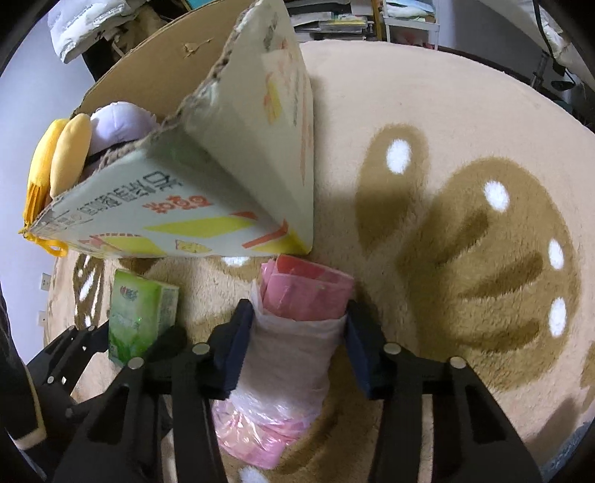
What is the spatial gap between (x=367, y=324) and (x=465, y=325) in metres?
0.065

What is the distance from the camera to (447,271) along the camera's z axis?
0.361 ft

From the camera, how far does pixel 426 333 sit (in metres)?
0.105

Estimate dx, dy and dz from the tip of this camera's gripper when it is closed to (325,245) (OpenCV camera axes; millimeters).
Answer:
(16, -37, 6)

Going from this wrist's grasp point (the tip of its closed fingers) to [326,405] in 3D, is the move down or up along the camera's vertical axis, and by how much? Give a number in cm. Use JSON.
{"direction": "down", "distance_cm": 5.5}

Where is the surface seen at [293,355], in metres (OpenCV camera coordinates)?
(-0.001, 0.052, 0.101)

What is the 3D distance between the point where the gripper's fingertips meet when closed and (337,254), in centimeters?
3.9

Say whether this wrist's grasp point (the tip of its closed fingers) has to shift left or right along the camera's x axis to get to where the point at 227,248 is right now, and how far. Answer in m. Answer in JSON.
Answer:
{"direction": "left", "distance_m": 0.038}

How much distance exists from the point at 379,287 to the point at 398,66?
0.226m

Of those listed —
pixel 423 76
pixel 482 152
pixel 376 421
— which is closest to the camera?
pixel 376 421

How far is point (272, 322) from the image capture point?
0.104 metres

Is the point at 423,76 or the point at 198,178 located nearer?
the point at 198,178

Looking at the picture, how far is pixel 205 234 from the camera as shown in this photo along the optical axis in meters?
0.096

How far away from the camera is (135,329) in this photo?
11.7cm

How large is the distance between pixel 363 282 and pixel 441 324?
5.2 centimetres

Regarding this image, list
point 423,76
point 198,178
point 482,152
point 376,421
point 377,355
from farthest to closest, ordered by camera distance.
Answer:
point 423,76 > point 482,152 > point 376,421 > point 377,355 > point 198,178

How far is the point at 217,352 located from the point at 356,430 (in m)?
0.097

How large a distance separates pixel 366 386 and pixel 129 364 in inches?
3.46

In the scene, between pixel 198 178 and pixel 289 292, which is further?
pixel 289 292

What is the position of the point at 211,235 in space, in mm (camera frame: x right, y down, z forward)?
(-37, -5, 96)

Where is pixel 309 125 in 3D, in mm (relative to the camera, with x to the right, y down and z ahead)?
(8, -80, 137)

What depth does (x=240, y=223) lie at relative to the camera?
82 mm

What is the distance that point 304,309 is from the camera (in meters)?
0.104

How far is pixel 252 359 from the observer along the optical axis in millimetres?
104

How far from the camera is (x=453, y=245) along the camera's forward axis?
0.369 ft

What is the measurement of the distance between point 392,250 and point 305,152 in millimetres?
74

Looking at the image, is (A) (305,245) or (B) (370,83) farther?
(B) (370,83)
